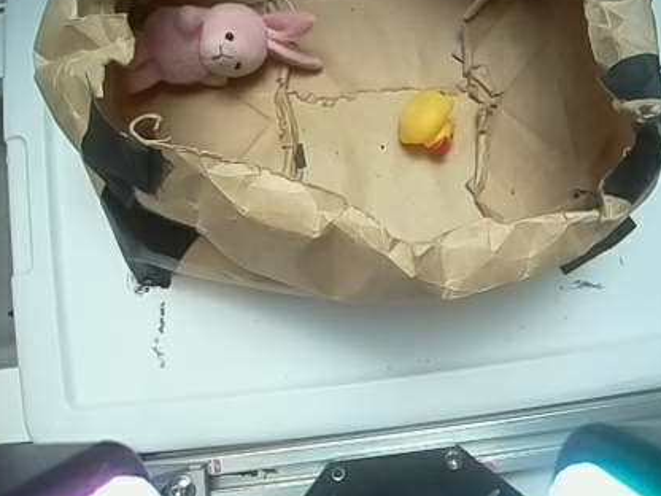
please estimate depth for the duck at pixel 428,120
approx. 28.3 cm
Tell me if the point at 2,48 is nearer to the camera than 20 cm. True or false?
false
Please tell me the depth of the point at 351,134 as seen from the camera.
approx. 30.2 cm
